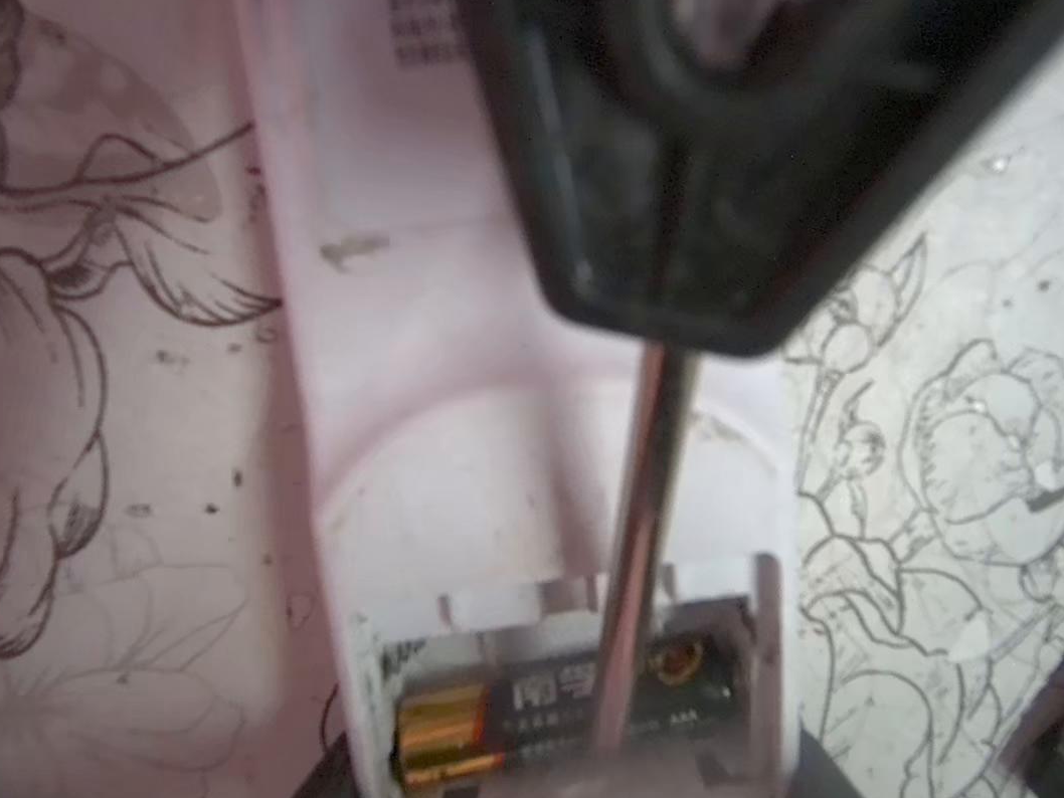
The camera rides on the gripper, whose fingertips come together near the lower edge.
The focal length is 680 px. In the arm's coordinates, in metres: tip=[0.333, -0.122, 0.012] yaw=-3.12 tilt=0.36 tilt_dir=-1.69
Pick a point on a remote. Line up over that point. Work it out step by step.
Remote: pixel (401, 379)
Spot straight below the gripper: (567, 748)
Gap right in the image ≈ -0.019 m
Gap up in the image ≈ 0.053 m
Image right, in the arm's axes = (cos(yaw), sin(yaw)) = (cos(-3.12), sin(-3.12)) = (-1.000, -0.022)
Image up, in the arm's axes = (-sin(yaw), cos(yaw)) = (0.022, -1.000)
Move = gap right × image right + gap up × image up = -0.019 × (-1.000, -0.022) + 0.053 × (0.022, -1.000) = (0.020, -0.053) m
New position = tip + move = (0.333, -0.122) + (0.020, -0.053) = (0.353, -0.175) m
Distance to move = √(0.020² + (-0.053)²) = 0.057 m
Lined up to begin with (within 0.02 m)? 0.057 ≥ 0.02, so no
